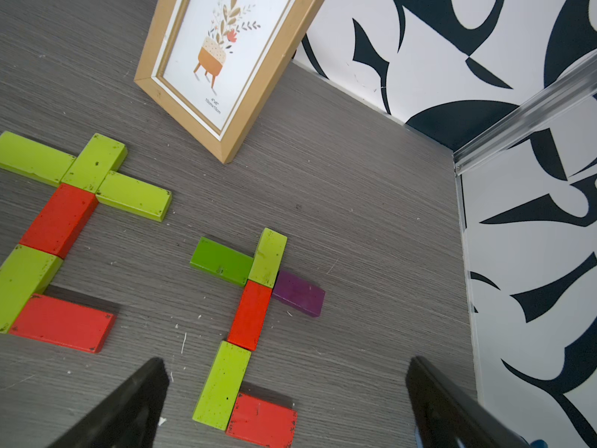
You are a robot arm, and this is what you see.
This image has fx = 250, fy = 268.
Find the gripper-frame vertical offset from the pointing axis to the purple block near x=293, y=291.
3.7 inches down
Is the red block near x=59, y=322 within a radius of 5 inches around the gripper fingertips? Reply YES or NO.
NO
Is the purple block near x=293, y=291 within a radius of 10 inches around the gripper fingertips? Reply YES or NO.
YES
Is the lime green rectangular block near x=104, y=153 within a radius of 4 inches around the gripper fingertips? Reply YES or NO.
NO
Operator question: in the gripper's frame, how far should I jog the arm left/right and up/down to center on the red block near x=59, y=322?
7.3 inches to the left, 2.6 inches down
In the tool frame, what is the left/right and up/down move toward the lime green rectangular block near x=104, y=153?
7.5 inches to the left, 1.4 inches up
